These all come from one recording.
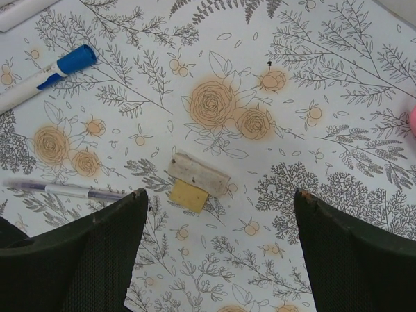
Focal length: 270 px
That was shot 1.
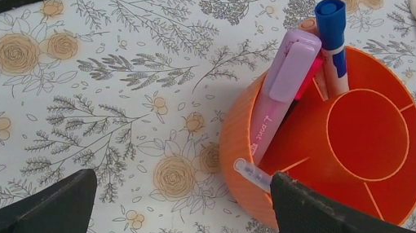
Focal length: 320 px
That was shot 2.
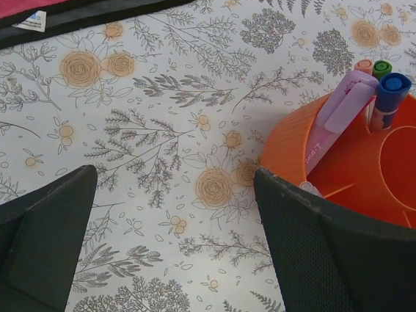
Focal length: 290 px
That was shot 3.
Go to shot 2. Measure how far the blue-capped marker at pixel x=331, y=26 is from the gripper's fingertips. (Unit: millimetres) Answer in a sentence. The straight-line distance between the gripper tips and the blue-capped marker at pixel x=331, y=26 is 133 mm.
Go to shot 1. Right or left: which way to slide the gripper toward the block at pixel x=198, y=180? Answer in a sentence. To line up with the block at pixel x=198, y=180, the gripper must shift left.
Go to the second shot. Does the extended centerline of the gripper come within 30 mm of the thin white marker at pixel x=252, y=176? no
